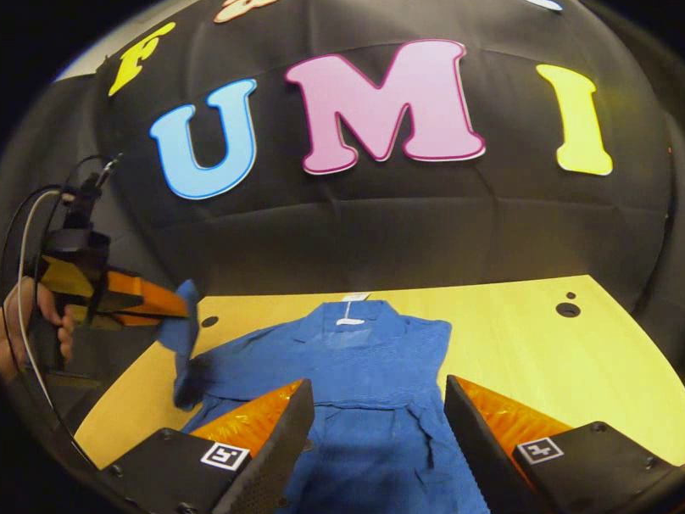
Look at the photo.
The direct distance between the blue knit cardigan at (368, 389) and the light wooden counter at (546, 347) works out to 29.6 cm.
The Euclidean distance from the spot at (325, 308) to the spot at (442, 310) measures 25.5 cm.
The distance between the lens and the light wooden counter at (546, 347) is 32.4 cm.
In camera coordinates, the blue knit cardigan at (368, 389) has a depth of 32.1 cm.
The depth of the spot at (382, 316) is 50.7 cm.
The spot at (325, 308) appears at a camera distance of 59.9 cm.
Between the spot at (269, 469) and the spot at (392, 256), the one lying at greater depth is the spot at (392, 256).
